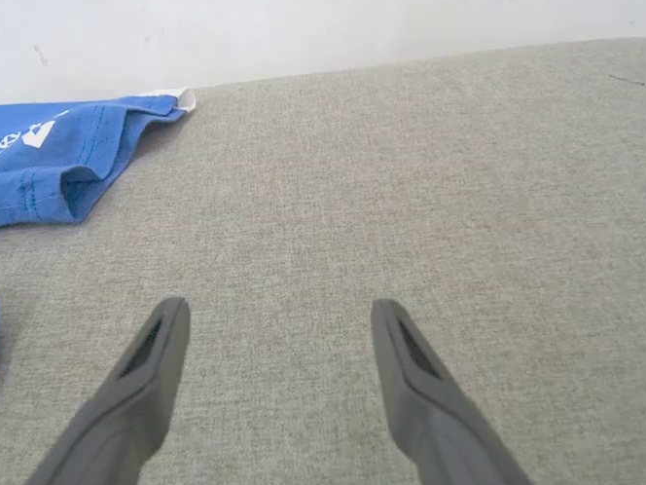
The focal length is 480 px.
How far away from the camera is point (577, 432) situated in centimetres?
14.7

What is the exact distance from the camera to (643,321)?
0.175 metres

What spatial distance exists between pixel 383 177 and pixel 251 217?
0.221 feet

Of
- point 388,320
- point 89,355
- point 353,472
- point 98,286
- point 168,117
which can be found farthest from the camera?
point 168,117

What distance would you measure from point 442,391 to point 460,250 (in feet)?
0.402

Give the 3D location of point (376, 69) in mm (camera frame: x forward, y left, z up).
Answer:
(340, -36, 119)

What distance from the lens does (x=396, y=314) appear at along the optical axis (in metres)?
0.102

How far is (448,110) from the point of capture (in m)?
0.284

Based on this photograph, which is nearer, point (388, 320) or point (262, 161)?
point (388, 320)

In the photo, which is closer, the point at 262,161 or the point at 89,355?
the point at 89,355

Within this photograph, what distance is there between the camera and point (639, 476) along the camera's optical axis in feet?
0.454

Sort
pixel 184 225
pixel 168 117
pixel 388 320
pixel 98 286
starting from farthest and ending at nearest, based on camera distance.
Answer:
pixel 168 117 > pixel 184 225 > pixel 98 286 > pixel 388 320

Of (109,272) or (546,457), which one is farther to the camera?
(109,272)

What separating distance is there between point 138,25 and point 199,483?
411 millimetres

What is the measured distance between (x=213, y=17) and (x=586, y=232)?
0.356 metres

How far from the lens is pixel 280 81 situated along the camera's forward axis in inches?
13.15

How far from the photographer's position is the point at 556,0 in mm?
436

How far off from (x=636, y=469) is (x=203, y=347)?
137 mm

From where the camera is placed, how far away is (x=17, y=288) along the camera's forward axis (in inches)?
7.55

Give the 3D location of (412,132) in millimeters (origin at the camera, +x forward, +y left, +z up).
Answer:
(266, -47, 59)

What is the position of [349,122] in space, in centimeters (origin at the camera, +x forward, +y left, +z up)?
(27.9, -1.4, 6.8)

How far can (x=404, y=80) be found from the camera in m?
0.325

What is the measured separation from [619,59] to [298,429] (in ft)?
1.070
